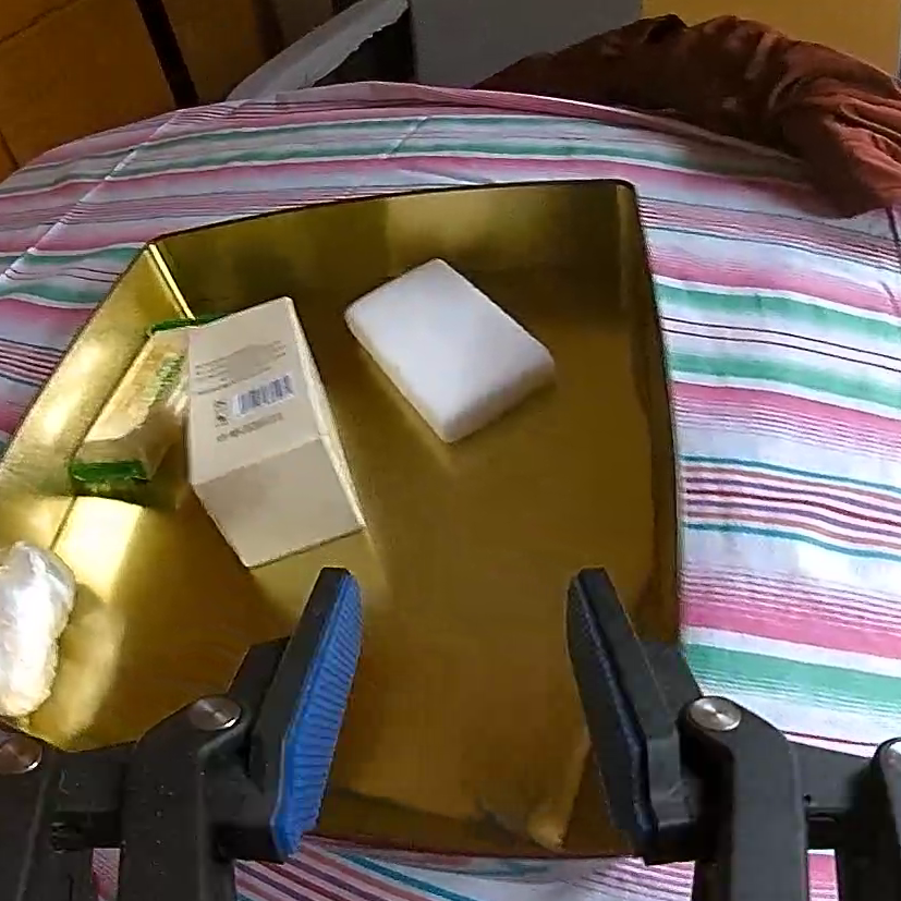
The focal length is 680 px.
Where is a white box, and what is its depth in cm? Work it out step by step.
Location: (268, 470)
Edges: (187, 459), (331, 411)
Size in pixels = sqrt((331 - 187)^2 + (459 - 411)^2) = 152 px
Real size ≈ 5.2 cm
Distance from the camera = focal length * real size / size in pixels = 680 * 5.2 / 152 = 23.3 cm
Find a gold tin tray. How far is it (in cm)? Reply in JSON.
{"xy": [462, 750], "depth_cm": 18.9}
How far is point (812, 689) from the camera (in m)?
0.190
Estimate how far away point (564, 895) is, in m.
0.157
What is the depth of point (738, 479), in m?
0.247
